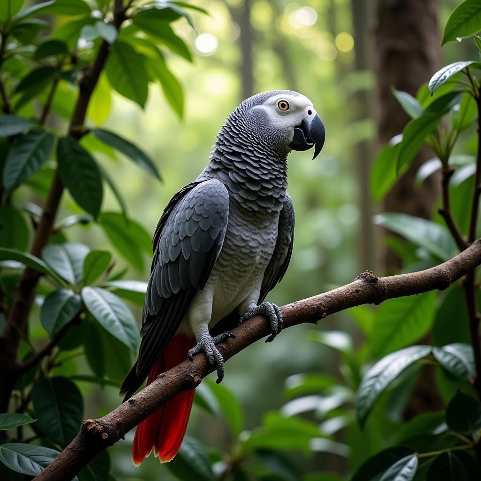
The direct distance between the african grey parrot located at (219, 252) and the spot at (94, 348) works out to 15 cm.
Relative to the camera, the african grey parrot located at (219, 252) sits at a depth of 58 cm.
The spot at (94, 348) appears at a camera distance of 64 cm.
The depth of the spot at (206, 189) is 58 cm.
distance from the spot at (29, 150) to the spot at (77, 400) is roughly 22 cm
